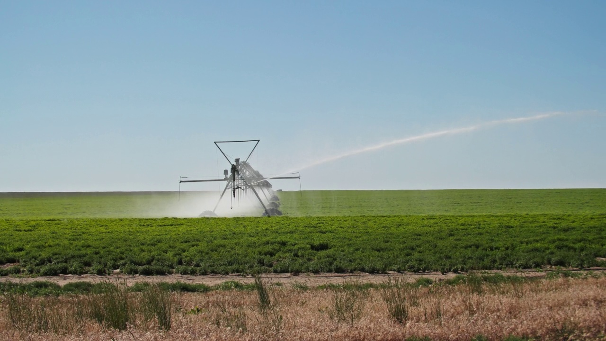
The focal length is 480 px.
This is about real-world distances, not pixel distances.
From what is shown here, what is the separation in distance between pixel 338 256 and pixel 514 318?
46.5 ft

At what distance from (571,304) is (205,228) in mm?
30608

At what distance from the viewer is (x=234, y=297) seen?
13617 millimetres

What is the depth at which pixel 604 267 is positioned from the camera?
21.0 metres

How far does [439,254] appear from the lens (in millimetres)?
23516

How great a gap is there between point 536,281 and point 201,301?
378 inches

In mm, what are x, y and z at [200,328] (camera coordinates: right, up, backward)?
(-1933, -2987, -9117)

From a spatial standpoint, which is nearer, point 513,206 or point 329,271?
point 329,271

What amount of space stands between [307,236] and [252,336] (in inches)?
921

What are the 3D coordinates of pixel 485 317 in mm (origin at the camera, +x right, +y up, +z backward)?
(3640, -2923, -9641)

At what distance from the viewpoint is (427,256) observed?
22.9 metres

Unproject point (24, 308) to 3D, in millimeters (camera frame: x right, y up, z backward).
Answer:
(-6119, -3036, -10633)

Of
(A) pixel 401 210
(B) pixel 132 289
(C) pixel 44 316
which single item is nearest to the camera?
(C) pixel 44 316

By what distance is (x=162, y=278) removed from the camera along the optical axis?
20.3 metres

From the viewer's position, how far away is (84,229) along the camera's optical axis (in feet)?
127

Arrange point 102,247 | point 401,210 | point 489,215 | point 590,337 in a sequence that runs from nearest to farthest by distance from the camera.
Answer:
point 590,337, point 102,247, point 489,215, point 401,210

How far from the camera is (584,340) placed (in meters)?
8.22

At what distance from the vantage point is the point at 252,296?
1348cm

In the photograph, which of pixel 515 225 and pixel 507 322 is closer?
pixel 507 322

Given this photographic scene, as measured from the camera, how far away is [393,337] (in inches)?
342

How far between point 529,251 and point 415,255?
628 centimetres

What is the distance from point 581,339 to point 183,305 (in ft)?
29.5

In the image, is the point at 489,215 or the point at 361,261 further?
the point at 489,215
